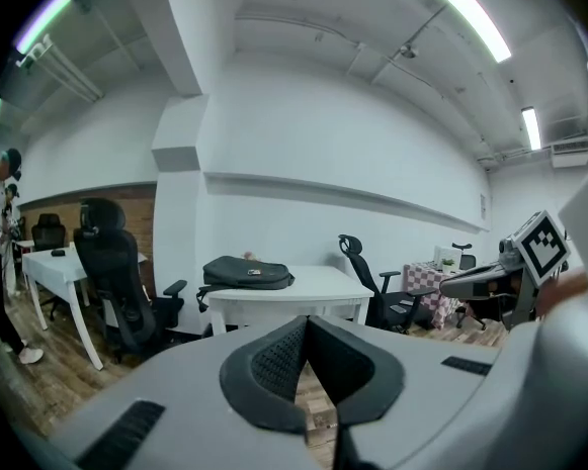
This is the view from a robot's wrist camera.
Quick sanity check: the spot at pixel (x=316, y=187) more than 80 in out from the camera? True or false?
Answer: false
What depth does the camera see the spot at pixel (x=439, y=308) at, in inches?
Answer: 43.0
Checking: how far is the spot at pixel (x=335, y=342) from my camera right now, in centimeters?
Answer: 7.0
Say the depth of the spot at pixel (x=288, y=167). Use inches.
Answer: 47.6
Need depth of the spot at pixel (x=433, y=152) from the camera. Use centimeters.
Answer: 154.1
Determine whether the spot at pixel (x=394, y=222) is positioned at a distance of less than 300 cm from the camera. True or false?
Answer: true
